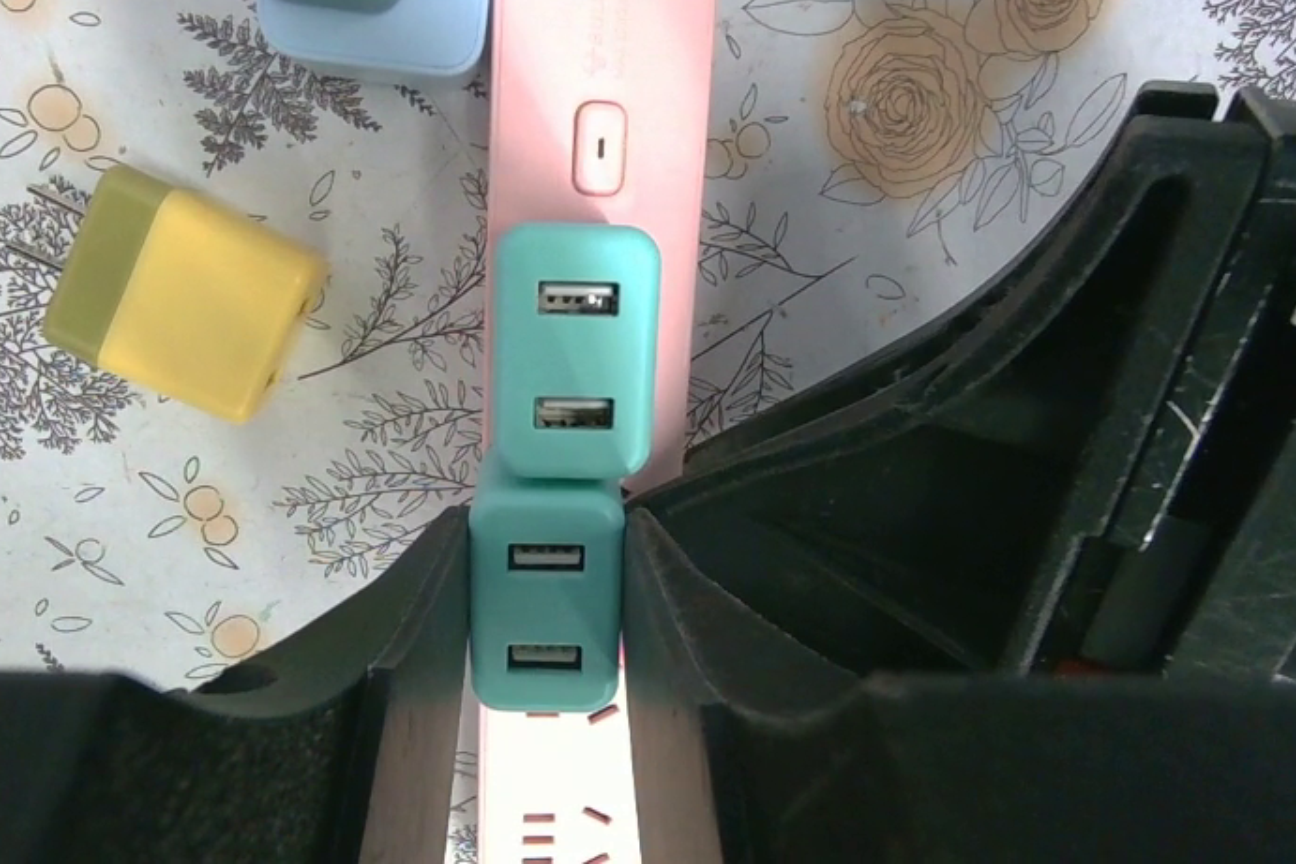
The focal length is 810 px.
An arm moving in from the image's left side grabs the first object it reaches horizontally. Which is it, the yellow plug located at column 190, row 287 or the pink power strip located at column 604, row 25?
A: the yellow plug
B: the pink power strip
A
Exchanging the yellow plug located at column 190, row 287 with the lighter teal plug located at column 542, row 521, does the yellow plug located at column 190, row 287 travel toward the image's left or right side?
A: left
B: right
B
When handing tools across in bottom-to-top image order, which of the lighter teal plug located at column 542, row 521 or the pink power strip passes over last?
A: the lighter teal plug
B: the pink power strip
B
